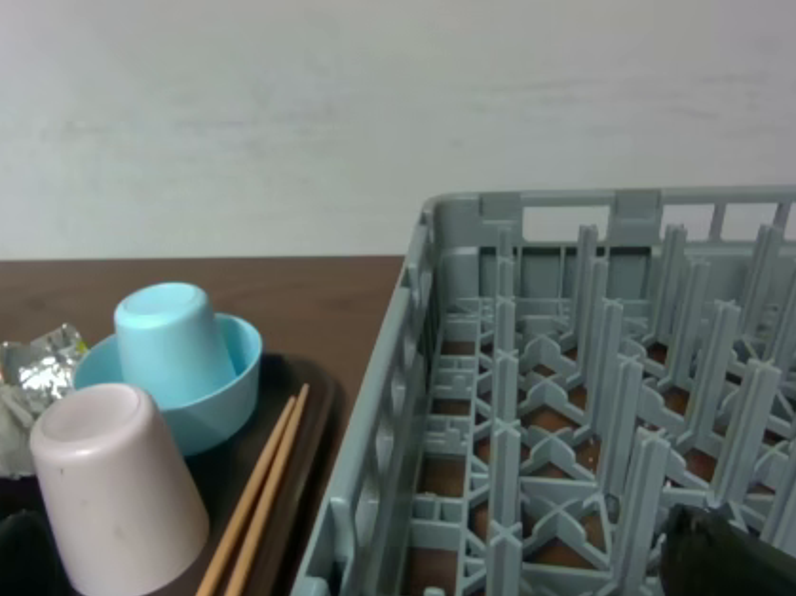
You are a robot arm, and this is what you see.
Input: When laying out callouts, which side of the white cup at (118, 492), right or left, is farther from the gripper?
[A] left [B] right
Output: A
Input: Would the white cup be in the half of this photo touching the neighbouring image if the neighbour went on the right?
[A] no [B] yes
Output: A
